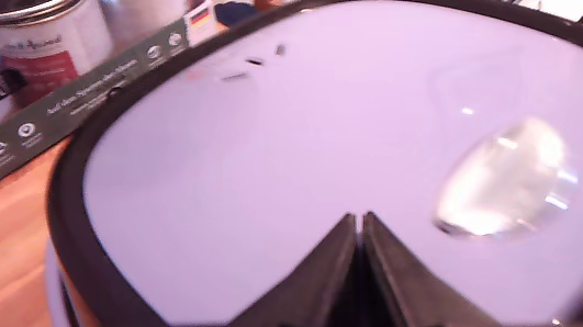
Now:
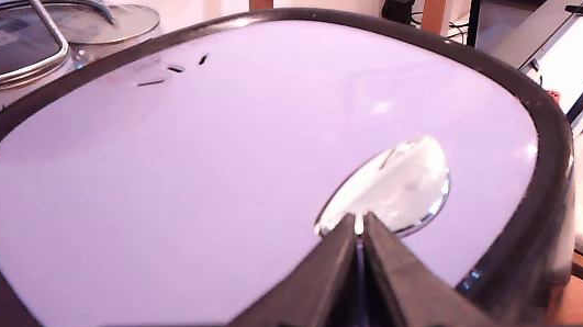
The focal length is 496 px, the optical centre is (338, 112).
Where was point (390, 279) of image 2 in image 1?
on the gripper
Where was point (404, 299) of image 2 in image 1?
on the gripper
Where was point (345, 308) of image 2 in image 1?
on the gripper
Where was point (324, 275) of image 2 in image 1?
on the gripper
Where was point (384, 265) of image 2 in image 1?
on the gripper
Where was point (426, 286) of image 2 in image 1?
on the gripper
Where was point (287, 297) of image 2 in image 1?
on the gripper
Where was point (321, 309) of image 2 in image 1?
on the gripper
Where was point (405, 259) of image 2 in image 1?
on the gripper
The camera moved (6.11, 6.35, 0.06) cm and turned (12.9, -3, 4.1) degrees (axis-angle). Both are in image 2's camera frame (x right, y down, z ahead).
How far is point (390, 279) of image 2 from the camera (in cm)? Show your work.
In image 1: it moves with the camera, so can't triangulate
Depth ≈ 9.4 cm
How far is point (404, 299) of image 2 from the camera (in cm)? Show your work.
In image 1: it moves with the camera, so can't triangulate
Depth ≈ 8.7 cm
